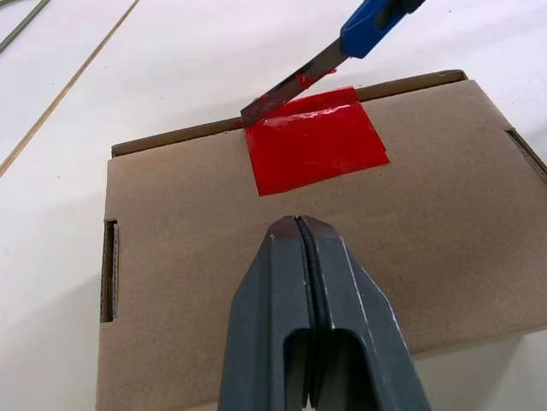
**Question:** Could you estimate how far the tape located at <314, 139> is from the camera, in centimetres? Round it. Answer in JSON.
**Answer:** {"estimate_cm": 13}

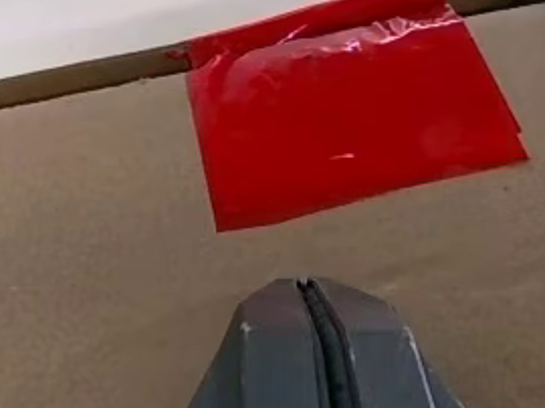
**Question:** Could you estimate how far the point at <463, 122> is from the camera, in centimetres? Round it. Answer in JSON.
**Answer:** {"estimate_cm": 12}

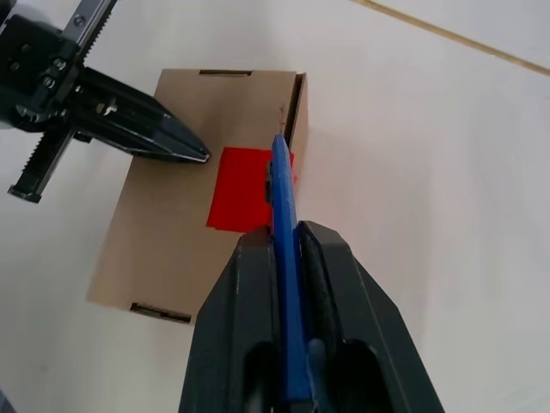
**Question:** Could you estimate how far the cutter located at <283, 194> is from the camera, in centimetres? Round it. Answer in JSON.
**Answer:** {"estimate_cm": 10}

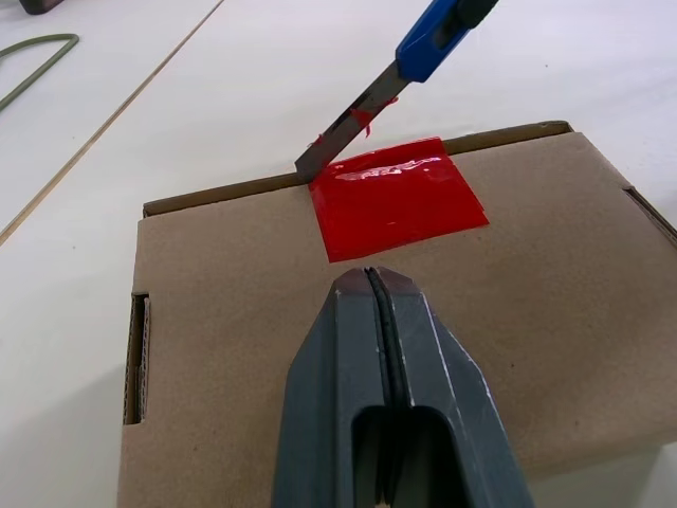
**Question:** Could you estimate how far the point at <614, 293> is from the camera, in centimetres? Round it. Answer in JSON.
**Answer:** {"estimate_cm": 10}

